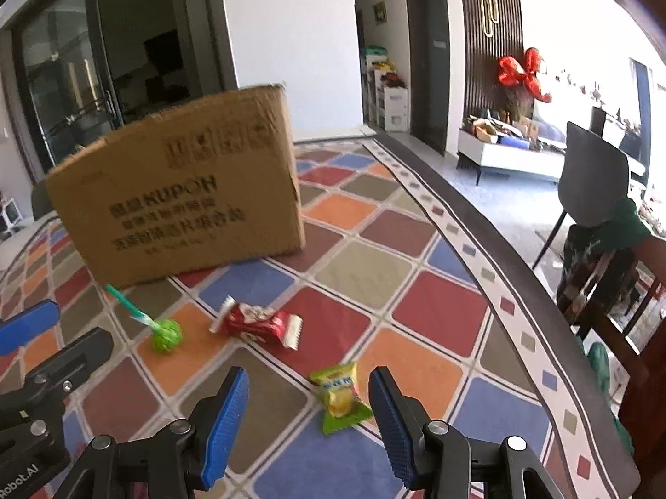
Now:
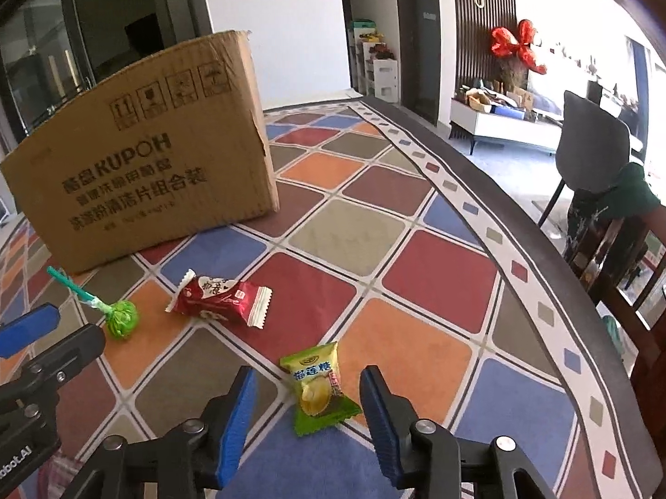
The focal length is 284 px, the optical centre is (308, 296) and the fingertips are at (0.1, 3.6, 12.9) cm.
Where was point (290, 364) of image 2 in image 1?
[319, 378]
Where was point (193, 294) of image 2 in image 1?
[236, 318]
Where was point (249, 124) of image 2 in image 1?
[286, 175]
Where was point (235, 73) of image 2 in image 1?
[277, 129]
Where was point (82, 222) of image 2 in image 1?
[125, 244]
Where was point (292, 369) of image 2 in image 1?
[321, 382]
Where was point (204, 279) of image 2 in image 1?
[244, 306]
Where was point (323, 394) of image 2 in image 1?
[346, 401]
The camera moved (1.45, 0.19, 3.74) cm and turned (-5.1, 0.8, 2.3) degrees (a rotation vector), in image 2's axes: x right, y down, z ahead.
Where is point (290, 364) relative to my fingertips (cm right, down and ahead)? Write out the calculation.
Match in image 1: (319, 378)
Lens distortion: small
Corrected for the turn = (319, 378) rotated by (5.1, -0.8, -2.3) degrees = (318, 351)
Shift in x = 318 - 290 = 28 px
Pixels from centre = 318 - 308 = 10 px
Depth = (focal length · move right - pixels from centre · move ahead) / shift = (284 · 1.45 - 10 · 3.74) / 28 = (411.8 - 37.4) / 28 = 374.4 / 28 = 13.4 cm
Right of the camera = (x - centre x) · depth / focal length = (290 - 308) · 13.4 / 284 = -0.8 cm
Down from the camera = (y - centre y) · depth / focal length = (364 - 296) · 13.4 / 284 = 3.2 cm
Offset = (right, down, depth) - fingertips = (-0.8, 3.2, 13.4) - (0.1, 3.6, 12.9) = (-0.9, -0.4, 0.5) cm
Would the fingertips close on that exact spot? maybe
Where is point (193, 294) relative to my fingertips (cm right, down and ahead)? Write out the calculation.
Match in image 1: (236, 318)
Lens distortion: too large to triangulate
Depth by eye ≈ 15.6 cm
Right of the camera ≈ -6.7 cm
Down from the camera ≈ -0.1 cm
Offset = (right, down, depth) - fingertips = (-6.7, -0.1, 15.6) - (0.1, 3.6, 12.9) = (-6.8, -3.7, 2.7) cm
Would the fingertips close on that exact spot? no
